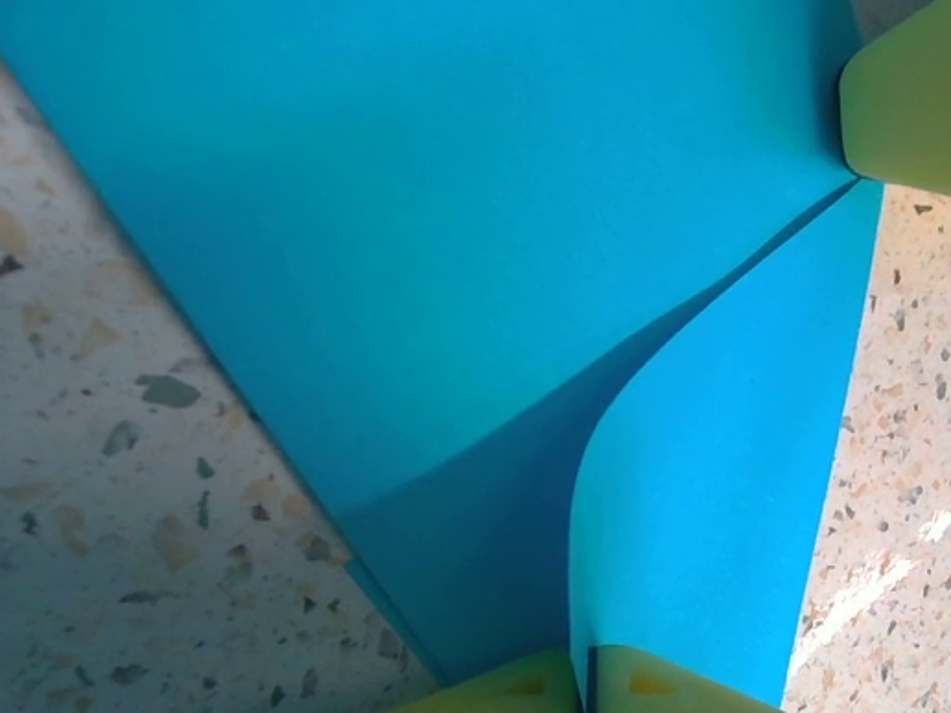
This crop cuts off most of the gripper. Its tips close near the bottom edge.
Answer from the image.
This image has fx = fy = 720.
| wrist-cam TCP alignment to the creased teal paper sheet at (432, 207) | 1.7 cm left / 5.8 cm up |
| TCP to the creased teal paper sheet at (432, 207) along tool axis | 1.1 cm |
